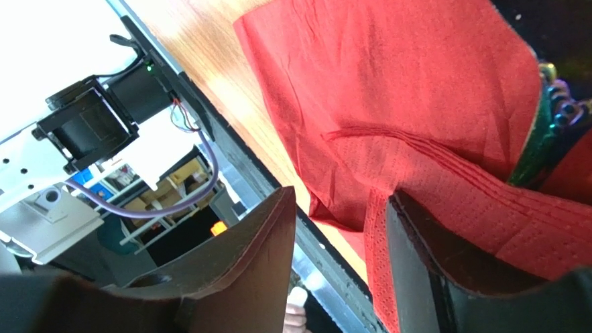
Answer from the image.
Find the depth of the spot at x=91, y=90.
(A) 80.7 centimetres
(B) 31.7 centimetres
(C) 19.9 centimetres
(D) 50.6 centimetres
Answer: D
What's the distance between the spot at x=499, y=90 and the spot at x=10, y=164?
(A) 51.2 centimetres
(B) 97.9 centimetres
Answer: A
Looking at this photo, what's the depth of the spot at x=520, y=307?
(A) 4.2 centimetres
(B) 2.7 centimetres
(C) 6.3 centimetres
(D) 9.5 centimetres
Answer: A
What's the camera's distance to the spot at x=10, y=164?
(A) 47.1 centimetres
(B) 16.8 centimetres
(C) 28.2 centimetres
Answer: A
